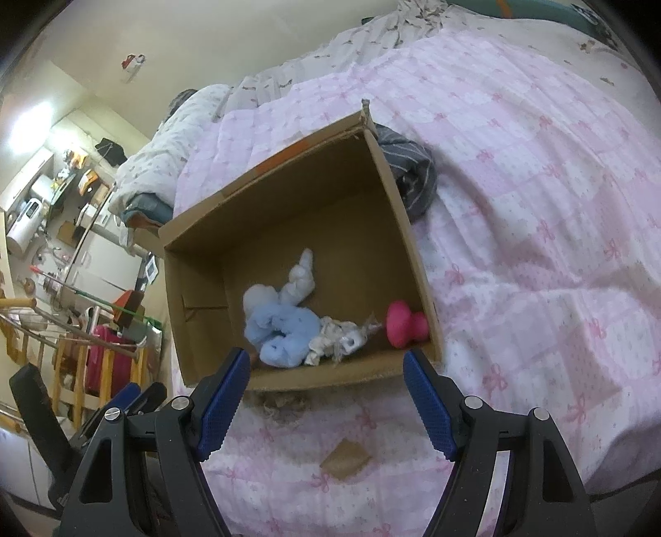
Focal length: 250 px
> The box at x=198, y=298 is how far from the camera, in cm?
About 31.6 centimeters.
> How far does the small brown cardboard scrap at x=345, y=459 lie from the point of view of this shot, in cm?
About 21.3 centimeters.
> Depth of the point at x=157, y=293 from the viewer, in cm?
About 178.7 centimeters.
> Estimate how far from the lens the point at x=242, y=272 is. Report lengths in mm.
About 349 millimeters.
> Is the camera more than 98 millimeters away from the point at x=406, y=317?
Yes.
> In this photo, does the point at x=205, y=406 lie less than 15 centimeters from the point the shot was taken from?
Yes.
